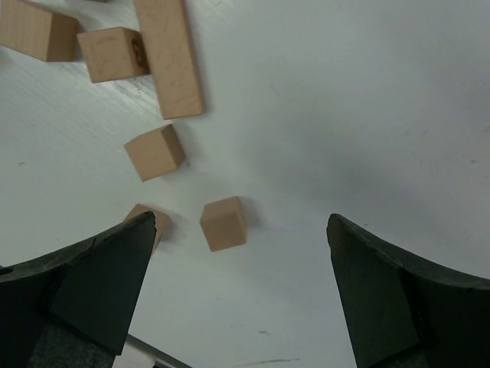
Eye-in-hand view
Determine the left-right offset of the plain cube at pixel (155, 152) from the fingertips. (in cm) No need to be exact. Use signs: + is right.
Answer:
-6
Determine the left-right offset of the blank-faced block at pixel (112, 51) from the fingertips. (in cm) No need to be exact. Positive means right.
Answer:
-8
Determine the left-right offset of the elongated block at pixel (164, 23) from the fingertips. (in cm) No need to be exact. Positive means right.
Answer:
-5
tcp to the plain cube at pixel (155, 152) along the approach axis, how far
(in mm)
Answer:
70
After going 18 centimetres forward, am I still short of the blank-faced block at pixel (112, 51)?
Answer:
no
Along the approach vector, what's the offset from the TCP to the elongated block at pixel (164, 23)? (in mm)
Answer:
121
